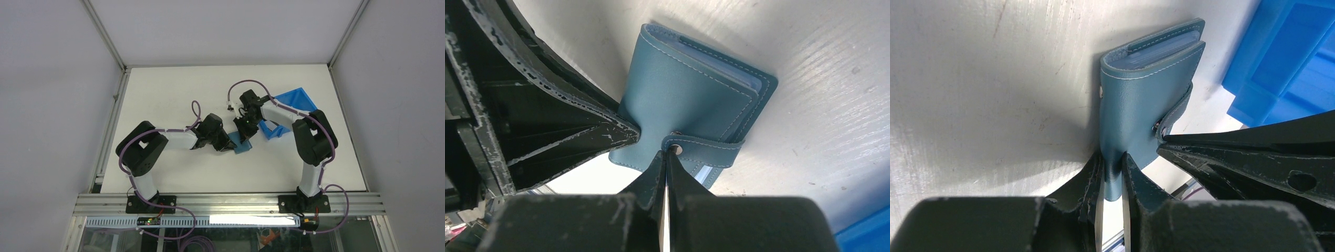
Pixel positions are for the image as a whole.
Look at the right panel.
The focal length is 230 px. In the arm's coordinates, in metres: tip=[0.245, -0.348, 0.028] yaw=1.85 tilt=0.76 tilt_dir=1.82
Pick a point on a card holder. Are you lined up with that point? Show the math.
Card holder: at (1137, 105)
Going straight down, the gripper lands at: (1105, 149)
Gap right in the picture ≈ 0.009 m
Gap up in the picture ≈ 0.047 m
Picture right, in the arm's axes = (cos(yaw), sin(yaw)) = (cos(1.85), sin(1.85)) = (-0.276, 0.961)
Picture up, in the arm's axes = (-sin(yaw), cos(yaw)) = (-0.961, -0.276)
Move = gap right × picture right + gap up × picture up = 0.009 × (-0.276, 0.961) + 0.047 × (-0.961, -0.276) = (-0.048, -0.004) m
New position = tip + move = (0.245, -0.348) + (-0.048, -0.004) = (0.197, -0.352) m
Distance to move = √((-0.048)² + (-0.004)²) = 0.048 m
Lined up (within 0.02 m)? 0.048 ≥ 0.02, so no
